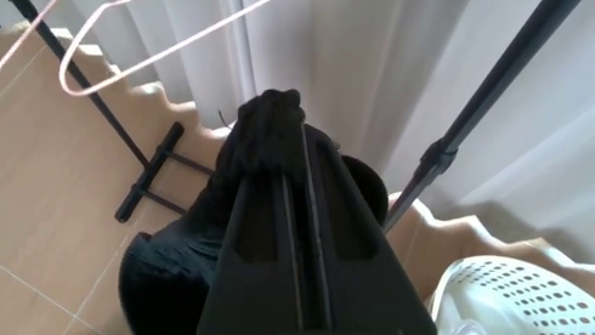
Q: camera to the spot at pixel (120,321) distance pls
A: Estimated at 113.2 centimeters.
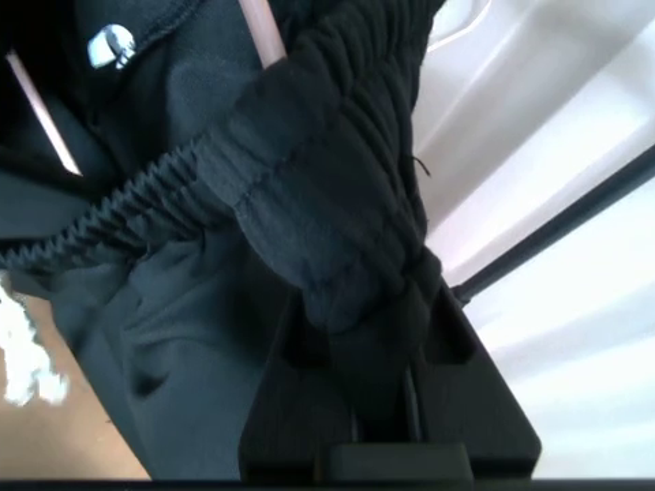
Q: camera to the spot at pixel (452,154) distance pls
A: Estimated at 67.1 centimeters.
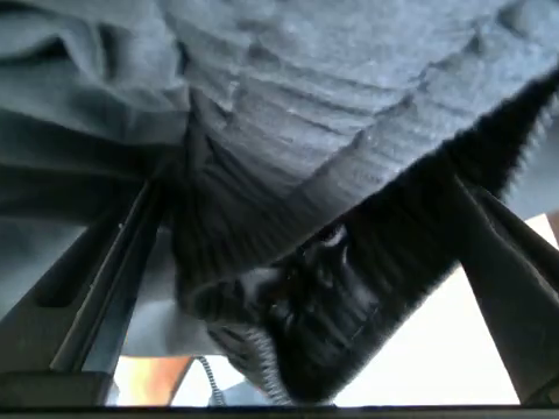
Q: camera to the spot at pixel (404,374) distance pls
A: Estimated at 130.1 centimeters.
